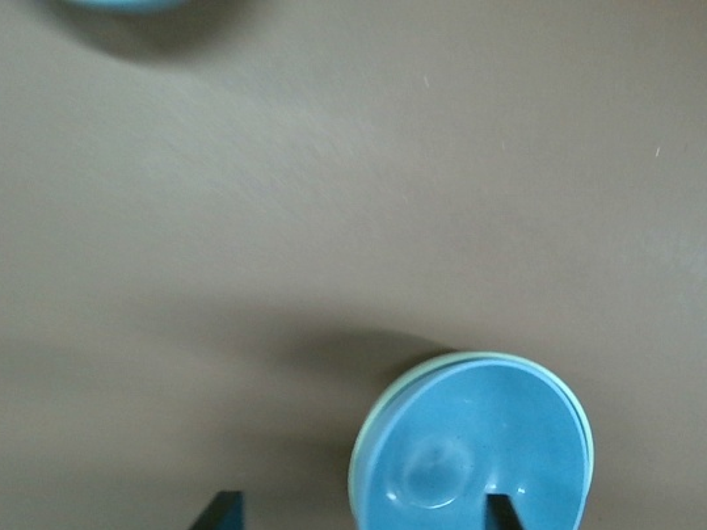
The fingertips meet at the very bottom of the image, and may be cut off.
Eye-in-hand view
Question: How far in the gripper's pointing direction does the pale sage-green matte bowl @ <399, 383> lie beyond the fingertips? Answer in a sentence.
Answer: Looking down the gripper's axis, the fingertips are behind the pale sage-green matte bowl @ <399, 383> by 9.1 cm.

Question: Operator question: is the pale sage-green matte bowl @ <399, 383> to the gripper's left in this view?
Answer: no

